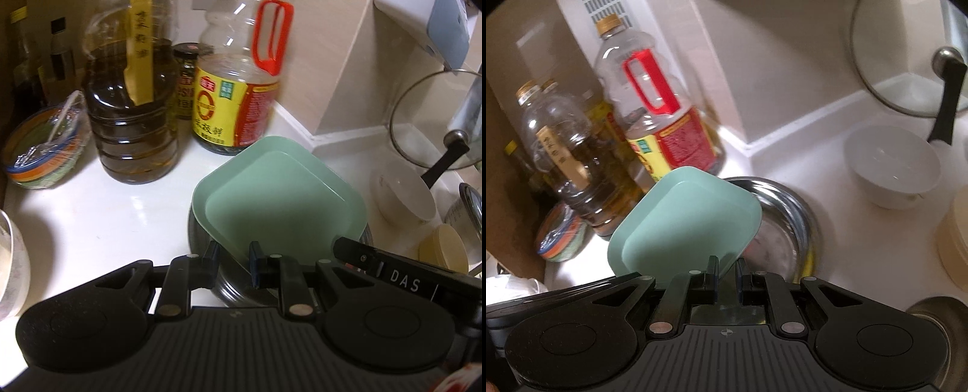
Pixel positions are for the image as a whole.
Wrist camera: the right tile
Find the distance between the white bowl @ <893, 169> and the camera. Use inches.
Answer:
Approximately 8.4 in
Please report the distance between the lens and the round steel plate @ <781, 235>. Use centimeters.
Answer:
Approximately 23.3 cm
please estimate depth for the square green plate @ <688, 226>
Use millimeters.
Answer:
Approximately 190 mm
